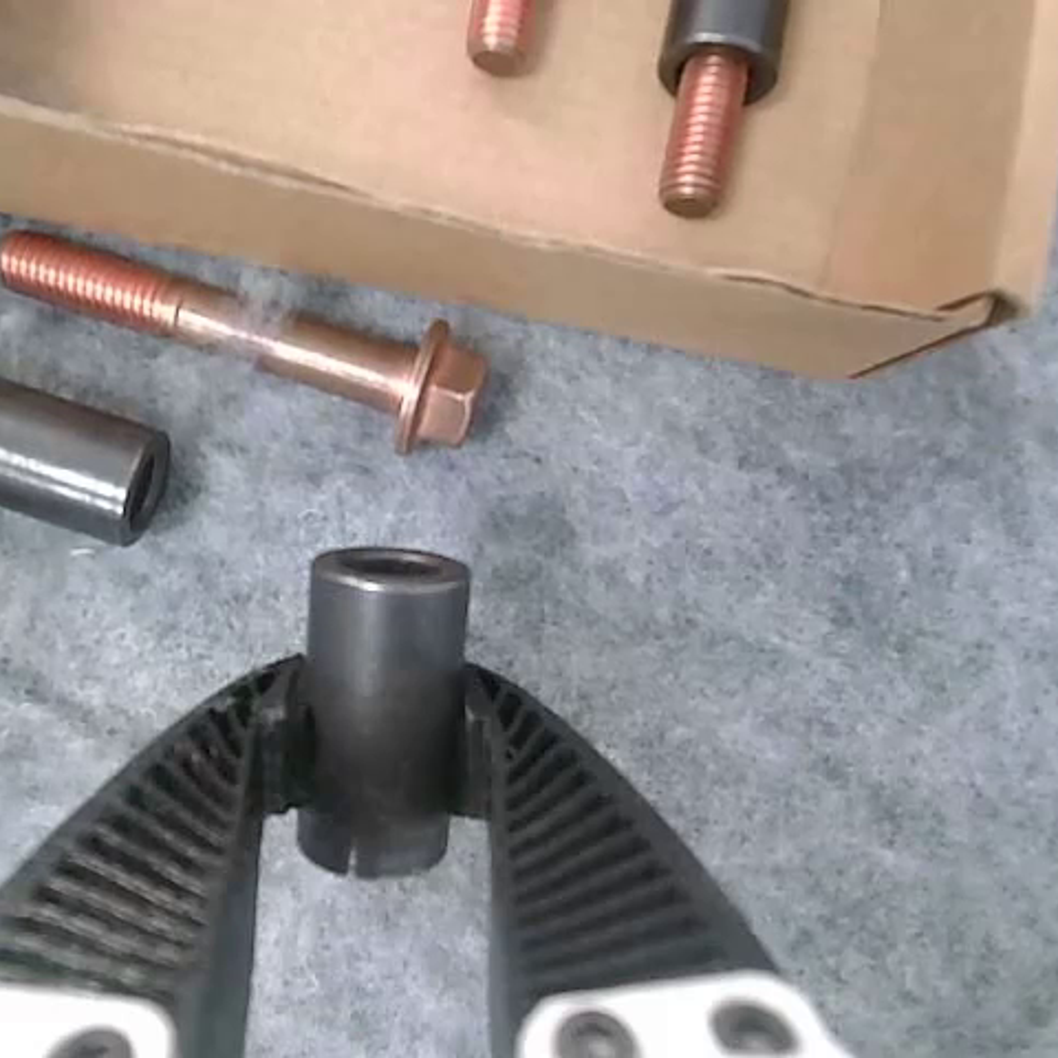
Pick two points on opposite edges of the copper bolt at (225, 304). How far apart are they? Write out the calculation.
Real span ≈ 6.5 cm
Endpoints: (82, 244), (475, 409)
Span in the image = √((475 - 82)² + (409 - 244)²) = 426 px
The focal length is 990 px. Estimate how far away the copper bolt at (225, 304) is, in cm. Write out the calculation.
Depth = focal length · real span / span in the image = 990 · 6.5 / 426 = 15.1 cm
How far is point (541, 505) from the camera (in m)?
0.155
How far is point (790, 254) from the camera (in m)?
0.163
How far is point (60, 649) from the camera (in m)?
0.148
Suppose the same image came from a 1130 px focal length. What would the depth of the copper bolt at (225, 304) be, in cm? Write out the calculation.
Depth = focal length · real span / span in the image = 1130 · 6.5 / 426 = 17.2 cm
